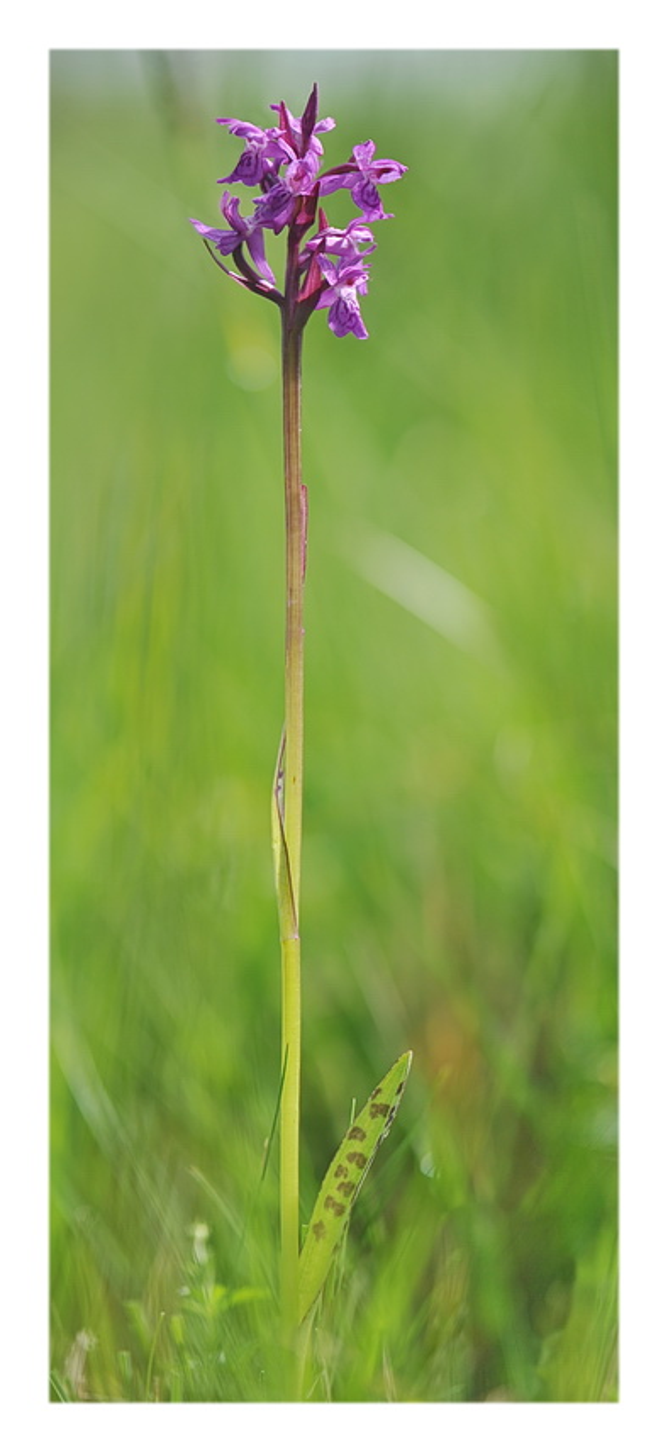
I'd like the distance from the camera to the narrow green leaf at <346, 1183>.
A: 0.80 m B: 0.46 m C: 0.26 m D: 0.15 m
B
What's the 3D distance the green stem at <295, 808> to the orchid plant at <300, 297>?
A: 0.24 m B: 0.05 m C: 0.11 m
C
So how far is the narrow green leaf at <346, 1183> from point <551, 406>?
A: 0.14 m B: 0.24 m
B
